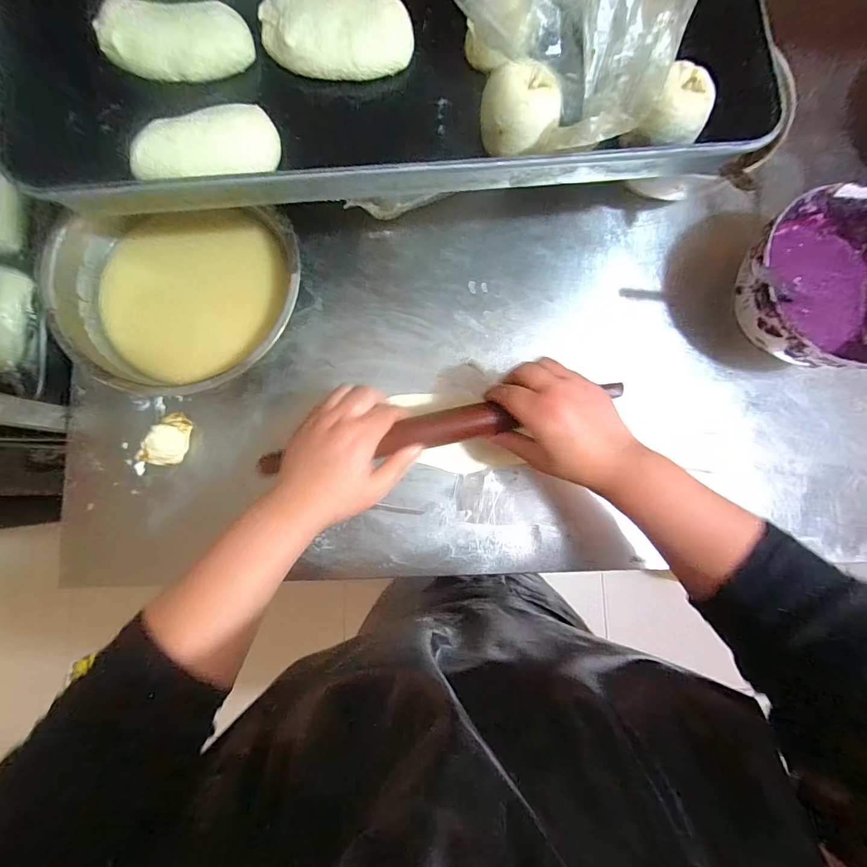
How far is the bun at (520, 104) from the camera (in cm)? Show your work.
Endpoints: (519, 61), (519, 156)
Actual size ≈ 7.6 cm
Size in the image = 156 - 61 = 95 px
Focal length ≈ 400 px
Distance = focal length · actual size / size in the image = 400 · 7.6 / 95 = 32.0 cm
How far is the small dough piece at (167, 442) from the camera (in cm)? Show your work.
Endpoints: (140, 442), (190, 442)
Actual size ≈ 5.1 cm
Size in the image = 190 - 140 = 50 px
Distance = focal length · actual size / size in the image = 400 · 5.1 / 50 = 40.8 cm
